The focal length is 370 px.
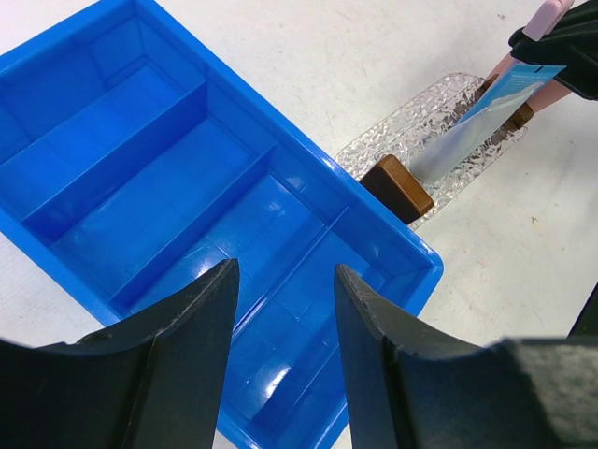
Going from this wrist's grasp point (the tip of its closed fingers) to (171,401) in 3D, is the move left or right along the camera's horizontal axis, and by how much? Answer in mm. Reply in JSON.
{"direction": "left", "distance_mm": 21}

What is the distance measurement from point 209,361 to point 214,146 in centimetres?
28.8

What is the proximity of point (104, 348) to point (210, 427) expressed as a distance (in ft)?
0.199

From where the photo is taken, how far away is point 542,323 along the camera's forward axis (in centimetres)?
40.4

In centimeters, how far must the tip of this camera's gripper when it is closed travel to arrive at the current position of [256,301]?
19.2

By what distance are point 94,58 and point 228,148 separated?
13.5cm

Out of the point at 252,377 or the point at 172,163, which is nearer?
the point at 252,377

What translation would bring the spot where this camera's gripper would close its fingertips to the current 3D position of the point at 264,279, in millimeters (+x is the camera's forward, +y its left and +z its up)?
(190, 25, -29)

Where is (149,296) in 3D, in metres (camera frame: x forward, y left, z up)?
(0.310, 0.125, -0.057)

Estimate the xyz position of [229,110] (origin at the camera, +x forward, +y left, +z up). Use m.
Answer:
(0.329, 0.061, 0.106)

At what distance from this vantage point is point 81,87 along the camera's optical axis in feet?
1.054

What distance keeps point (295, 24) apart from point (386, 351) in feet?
1.506

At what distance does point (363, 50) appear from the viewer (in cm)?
45.3

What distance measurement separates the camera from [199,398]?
0.315 feet

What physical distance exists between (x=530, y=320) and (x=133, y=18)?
495 millimetres

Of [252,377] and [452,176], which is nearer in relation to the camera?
[252,377]

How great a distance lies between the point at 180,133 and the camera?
0.348m

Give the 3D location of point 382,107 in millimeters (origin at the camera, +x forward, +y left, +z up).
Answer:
(435, -102, 144)

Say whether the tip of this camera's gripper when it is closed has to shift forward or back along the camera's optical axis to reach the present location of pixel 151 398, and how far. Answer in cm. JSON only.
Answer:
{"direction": "back", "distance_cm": 8.4}

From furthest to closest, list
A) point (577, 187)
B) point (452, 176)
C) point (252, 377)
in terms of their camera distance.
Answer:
point (577, 187) → point (452, 176) → point (252, 377)

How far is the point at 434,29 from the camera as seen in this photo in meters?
0.495

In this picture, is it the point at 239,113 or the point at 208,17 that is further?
the point at 208,17

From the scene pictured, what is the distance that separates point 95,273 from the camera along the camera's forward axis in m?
0.305

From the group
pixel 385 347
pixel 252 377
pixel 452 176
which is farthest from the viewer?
pixel 452 176

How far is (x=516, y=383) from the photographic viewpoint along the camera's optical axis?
31mm

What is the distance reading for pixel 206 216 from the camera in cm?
30.1

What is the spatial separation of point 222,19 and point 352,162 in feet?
0.726
